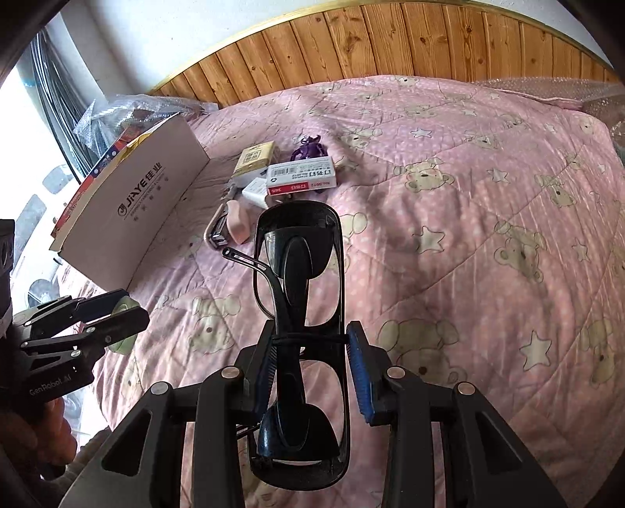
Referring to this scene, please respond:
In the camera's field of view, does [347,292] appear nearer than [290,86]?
Yes

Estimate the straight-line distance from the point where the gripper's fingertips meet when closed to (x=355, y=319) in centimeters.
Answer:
4.2

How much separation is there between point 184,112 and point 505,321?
1.01 meters

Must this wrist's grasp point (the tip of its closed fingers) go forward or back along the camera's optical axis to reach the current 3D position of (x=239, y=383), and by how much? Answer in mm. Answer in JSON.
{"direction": "back", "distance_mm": 56}

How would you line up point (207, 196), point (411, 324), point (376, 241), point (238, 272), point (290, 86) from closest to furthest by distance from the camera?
point (411, 324)
point (376, 241)
point (238, 272)
point (207, 196)
point (290, 86)

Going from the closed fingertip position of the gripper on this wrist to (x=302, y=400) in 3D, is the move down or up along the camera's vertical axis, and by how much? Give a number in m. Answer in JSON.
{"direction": "down", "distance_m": 0.021}

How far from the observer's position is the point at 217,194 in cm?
31.3

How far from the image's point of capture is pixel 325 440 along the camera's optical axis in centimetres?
8.3

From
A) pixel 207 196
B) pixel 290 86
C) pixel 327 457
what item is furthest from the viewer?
pixel 290 86

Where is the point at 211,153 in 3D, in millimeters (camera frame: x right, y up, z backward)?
(-208, 230, -425)

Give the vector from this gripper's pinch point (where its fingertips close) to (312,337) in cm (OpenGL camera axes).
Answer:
(-0.1, 0.5, 2.7)

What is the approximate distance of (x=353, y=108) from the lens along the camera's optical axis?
0.36m

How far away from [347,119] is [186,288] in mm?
332

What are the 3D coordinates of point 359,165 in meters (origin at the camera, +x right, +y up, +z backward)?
(0.053, 0.112, -0.249)

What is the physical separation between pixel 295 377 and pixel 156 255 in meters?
0.29

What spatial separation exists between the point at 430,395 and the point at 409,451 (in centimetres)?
2.8

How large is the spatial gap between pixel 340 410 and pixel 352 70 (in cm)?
66.4

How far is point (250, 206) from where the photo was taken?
0.27 m

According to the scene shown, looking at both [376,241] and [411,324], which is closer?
[411,324]

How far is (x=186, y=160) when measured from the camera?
13.66 inches

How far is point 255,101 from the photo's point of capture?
566 mm

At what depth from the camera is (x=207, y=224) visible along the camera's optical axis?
27.9 cm

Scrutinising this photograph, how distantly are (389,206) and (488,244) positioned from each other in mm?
95

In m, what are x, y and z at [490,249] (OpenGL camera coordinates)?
(0.143, 0.013, -0.155)

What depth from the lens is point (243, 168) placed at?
0.919ft

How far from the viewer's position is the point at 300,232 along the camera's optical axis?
120 mm

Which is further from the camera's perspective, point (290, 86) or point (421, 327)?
point (290, 86)
